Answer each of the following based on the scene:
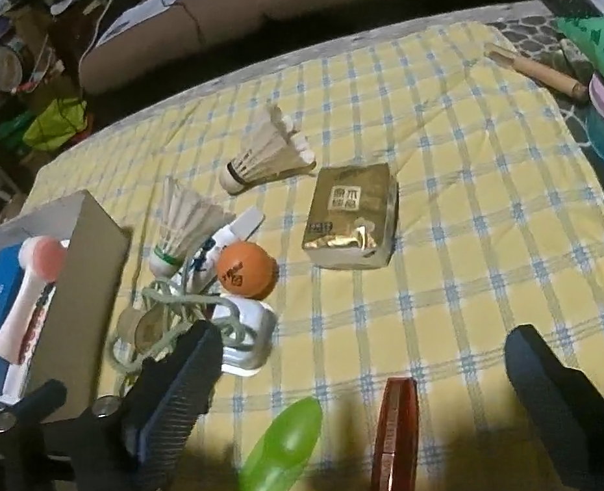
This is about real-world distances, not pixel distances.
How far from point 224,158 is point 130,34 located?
823mm

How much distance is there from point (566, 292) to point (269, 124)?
24.1 centimetres

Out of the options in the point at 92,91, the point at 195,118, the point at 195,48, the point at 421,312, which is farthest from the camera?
the point at 92,91

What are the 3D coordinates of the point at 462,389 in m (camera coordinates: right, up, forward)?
(0.084, -0.080, 0.194)

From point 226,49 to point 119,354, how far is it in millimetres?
824

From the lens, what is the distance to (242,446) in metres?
0.223

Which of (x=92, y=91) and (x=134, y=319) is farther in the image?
(x=92, y=91)

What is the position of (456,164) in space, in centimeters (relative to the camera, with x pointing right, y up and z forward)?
(11.5, 6.0, 27.9)

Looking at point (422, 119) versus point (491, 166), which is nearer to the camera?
point (491, 166)

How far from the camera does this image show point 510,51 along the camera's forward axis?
0.326m

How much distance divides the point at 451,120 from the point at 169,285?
261 millimetres

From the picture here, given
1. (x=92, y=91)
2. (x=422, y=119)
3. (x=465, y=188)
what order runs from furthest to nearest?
1. (x=92, y=91)
2. (x=422, y=119)
3. (x=465, y=188)

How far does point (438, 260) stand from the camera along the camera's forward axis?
0.798 ft

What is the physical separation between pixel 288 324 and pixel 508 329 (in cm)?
13.7

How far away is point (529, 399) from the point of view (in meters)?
0.084

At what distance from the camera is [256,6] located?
825 mm

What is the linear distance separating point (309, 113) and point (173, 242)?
0.184 metres

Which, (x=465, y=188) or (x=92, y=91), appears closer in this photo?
(x=465, y=188)

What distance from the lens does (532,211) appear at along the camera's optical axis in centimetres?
23.2

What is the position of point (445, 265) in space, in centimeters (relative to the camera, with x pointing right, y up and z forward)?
(8.9, -1.3, 23.9)

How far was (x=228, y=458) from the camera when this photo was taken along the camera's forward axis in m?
0.222

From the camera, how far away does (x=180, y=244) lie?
30.9 centimetres

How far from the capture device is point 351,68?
405 millimetres
